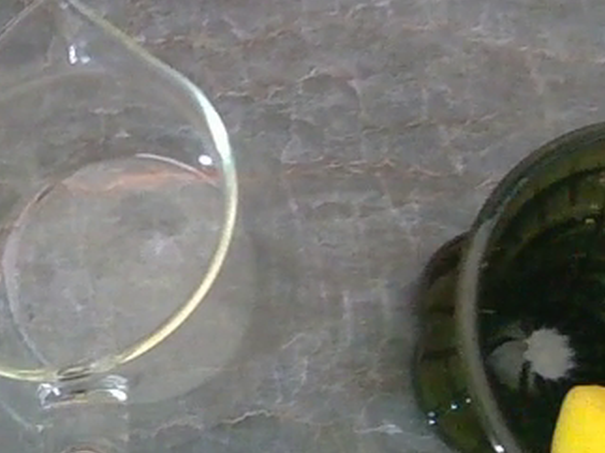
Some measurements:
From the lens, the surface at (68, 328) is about 25.0 cm away.
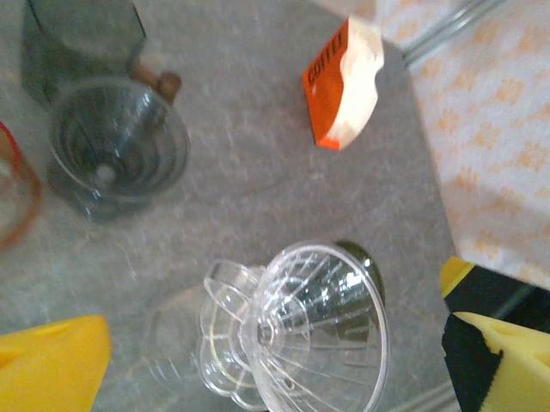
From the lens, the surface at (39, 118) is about 30.9 cm away.
